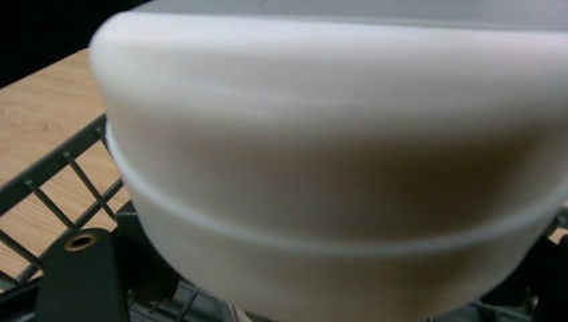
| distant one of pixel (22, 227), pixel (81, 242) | Pixel (22, 227) |
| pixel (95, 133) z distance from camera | 15 cm |
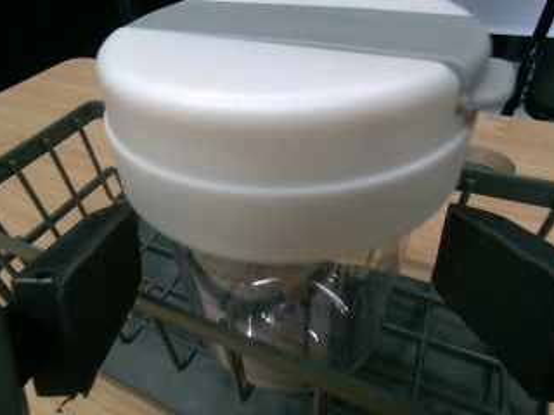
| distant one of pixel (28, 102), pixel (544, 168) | Pixel (28, 102) |
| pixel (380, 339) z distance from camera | 19 cm |
